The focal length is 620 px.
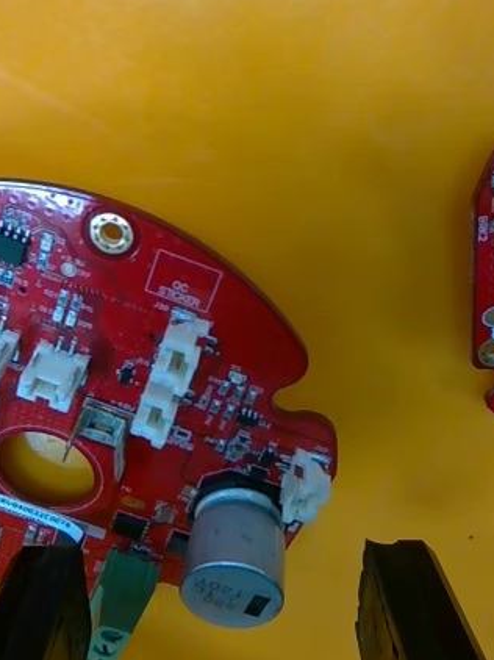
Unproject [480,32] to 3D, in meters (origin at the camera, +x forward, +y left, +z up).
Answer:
(0.084, -0.033, 0.042)

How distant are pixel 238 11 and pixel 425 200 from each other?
0.040m

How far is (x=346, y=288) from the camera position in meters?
0.101

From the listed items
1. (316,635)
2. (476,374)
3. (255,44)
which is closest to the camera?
(255,44)

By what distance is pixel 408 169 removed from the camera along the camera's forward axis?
9.3 centimetres

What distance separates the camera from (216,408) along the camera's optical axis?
0.097m

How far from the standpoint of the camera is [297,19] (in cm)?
8.3

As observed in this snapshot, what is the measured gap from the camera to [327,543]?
12.6cm

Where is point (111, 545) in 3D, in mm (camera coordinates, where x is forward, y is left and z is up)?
(120, 26, -41)

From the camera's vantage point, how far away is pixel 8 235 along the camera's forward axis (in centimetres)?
8.3

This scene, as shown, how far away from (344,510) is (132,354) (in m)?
0.056

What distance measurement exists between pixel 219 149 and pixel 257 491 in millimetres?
56

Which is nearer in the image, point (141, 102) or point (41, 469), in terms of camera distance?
point (141, 102)

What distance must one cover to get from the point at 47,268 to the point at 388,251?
0.053 meters

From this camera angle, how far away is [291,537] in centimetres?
11.5

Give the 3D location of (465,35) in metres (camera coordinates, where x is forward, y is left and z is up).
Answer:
(0.084, -0.031, 0.042)

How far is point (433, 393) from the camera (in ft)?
0.361

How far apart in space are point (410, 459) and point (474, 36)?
0.239 ft

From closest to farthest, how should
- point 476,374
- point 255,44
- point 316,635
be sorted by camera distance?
1. point 255,44
2. point 476,374
3. point 316,635

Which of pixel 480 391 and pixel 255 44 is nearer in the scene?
pixel 255 44

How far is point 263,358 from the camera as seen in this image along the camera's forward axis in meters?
0.092

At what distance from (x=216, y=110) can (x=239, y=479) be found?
0.195 ft

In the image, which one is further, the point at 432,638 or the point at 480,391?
the point at 480,391
